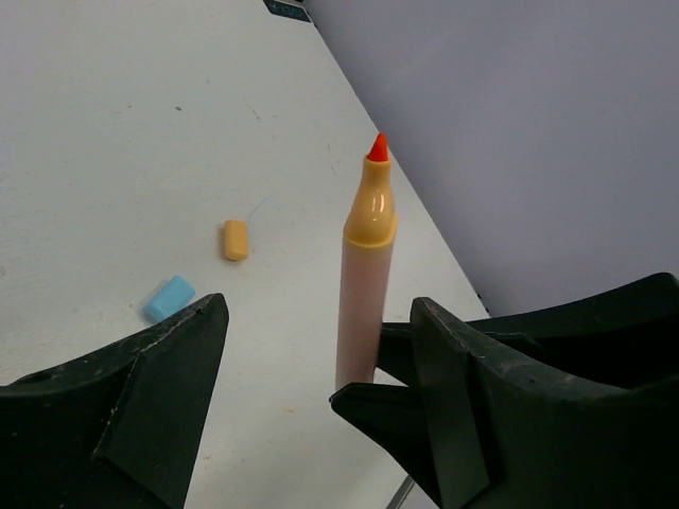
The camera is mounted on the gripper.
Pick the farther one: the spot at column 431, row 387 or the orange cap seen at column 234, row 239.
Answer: orange cap seen at column 234, row 239
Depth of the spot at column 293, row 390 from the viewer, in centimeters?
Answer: 40.7
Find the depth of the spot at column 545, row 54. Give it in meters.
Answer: 0.622
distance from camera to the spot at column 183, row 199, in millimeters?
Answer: 415
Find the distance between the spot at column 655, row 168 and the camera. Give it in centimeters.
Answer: 58.9
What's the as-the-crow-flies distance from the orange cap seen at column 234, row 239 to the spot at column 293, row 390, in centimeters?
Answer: 16.0
